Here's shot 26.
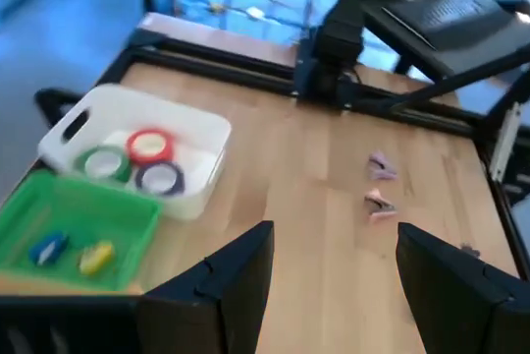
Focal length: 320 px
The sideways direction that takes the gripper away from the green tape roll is right.
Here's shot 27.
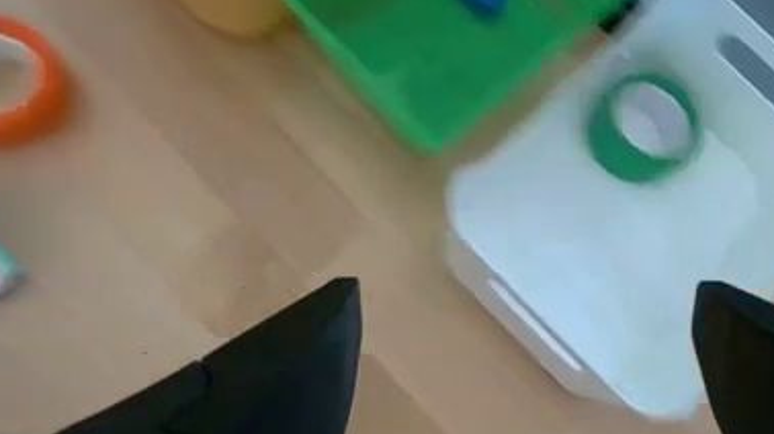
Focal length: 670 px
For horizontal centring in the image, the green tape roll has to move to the left.
